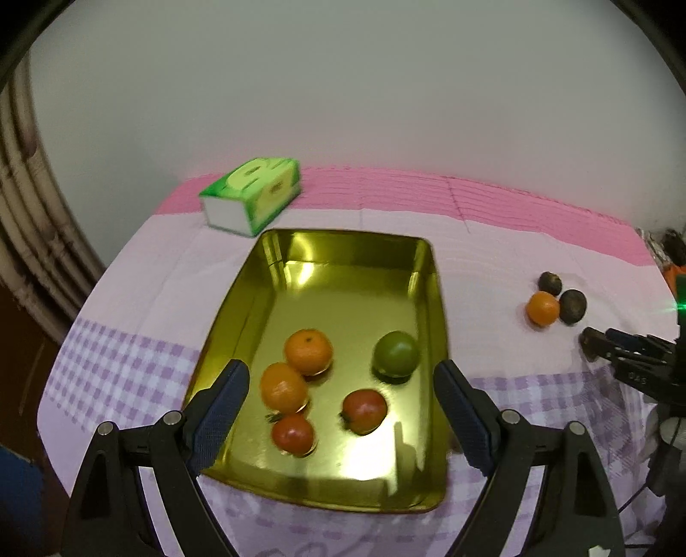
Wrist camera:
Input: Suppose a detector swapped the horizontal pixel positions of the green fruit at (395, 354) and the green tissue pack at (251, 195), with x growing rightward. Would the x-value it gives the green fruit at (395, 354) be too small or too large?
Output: too small
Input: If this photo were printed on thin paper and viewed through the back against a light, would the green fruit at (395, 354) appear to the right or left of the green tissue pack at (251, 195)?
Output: left
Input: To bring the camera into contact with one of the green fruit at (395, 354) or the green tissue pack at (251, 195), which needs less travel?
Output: the green fruit
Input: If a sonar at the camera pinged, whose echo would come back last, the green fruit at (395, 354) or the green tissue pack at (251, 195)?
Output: the green tissue pack
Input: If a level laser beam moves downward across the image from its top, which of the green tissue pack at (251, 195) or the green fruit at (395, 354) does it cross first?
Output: the green tissue pack
